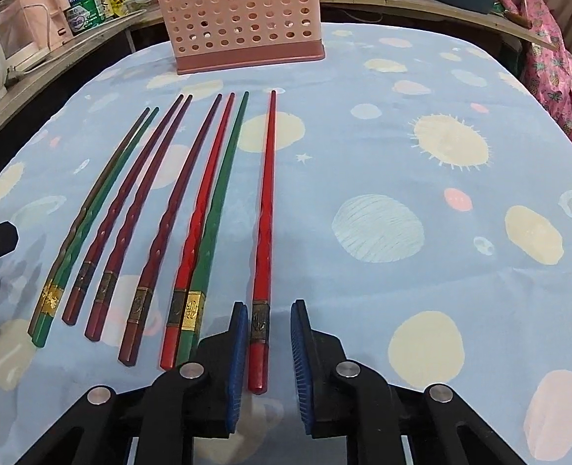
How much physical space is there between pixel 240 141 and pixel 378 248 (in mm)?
127

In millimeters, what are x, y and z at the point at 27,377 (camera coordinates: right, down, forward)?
(-145, 82, 111)

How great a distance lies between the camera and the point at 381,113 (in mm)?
223

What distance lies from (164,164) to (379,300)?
0.563 ft

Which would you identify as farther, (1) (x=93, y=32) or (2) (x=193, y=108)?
(1) (x=93, y=32)

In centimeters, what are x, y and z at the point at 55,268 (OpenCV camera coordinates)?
(-15.0, 2.3, 15.6)

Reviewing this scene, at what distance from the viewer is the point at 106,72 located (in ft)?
1.355

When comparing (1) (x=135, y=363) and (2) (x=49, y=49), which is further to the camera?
(2) (x=49, y=49)

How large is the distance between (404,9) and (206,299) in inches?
29.69

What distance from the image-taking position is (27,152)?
0.276 metres

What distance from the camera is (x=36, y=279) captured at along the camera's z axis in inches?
6.04

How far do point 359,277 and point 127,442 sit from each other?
115 mm

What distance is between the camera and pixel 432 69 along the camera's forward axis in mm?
283

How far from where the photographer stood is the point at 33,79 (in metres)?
0.313

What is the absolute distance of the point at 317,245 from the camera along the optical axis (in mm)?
152

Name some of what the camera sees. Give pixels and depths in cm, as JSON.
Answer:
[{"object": "holder", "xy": [240, 7], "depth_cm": 26.1}]

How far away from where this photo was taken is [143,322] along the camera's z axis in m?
0.132

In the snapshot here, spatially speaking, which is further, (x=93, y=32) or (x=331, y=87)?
(x=93, y=32)
